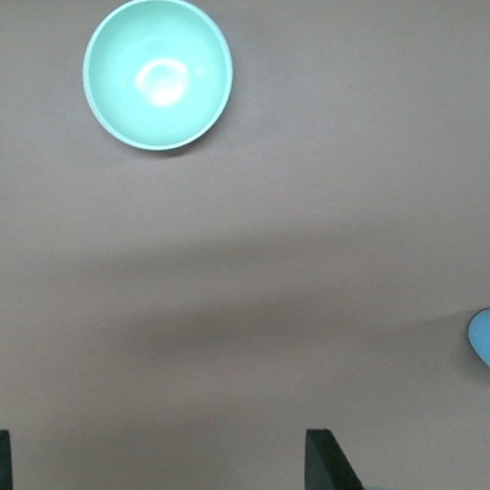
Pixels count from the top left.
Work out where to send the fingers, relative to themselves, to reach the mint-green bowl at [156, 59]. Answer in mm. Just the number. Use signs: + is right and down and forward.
-24, -221, 345
